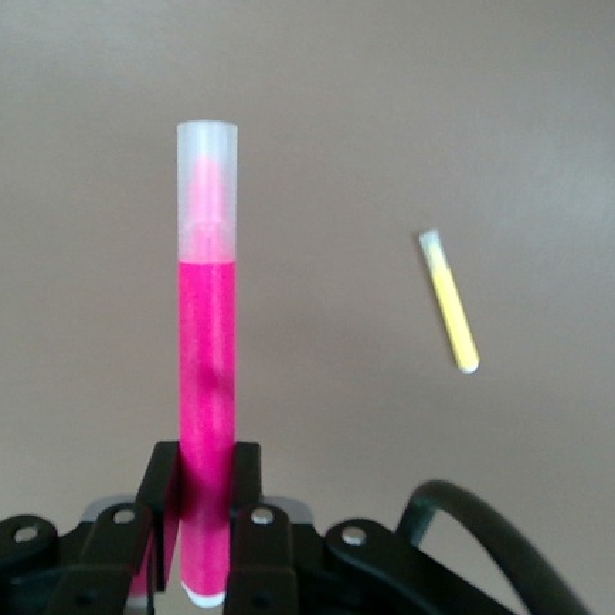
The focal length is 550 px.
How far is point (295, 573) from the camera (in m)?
0.098
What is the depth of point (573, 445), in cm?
51.4
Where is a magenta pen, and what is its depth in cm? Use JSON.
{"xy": [206, 143], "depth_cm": 14.2}
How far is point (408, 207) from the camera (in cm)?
45.5
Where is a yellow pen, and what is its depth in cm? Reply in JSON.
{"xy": [442, 278], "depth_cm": 46.2}
